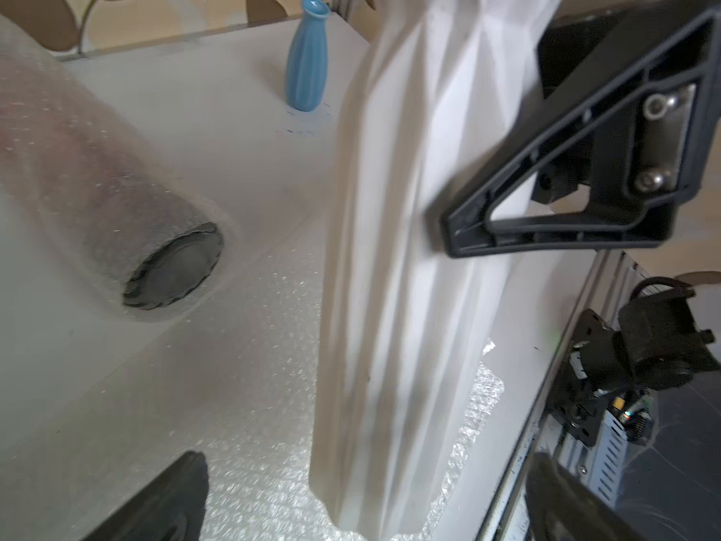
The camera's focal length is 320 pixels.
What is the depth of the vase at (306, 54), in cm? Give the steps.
Physical size ≈ 5.3 cm
Edges: (288, 53), (328, 56)
Apparent size = sqrt((328 - 288)^2 + (56 - 53)^2) = 40 px
Distance = focal length * physical size / apparent size = 320 * 5.3 / 40 = 42.4 cm
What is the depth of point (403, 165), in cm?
10.1
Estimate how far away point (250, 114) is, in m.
0.461
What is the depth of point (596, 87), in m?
0.091
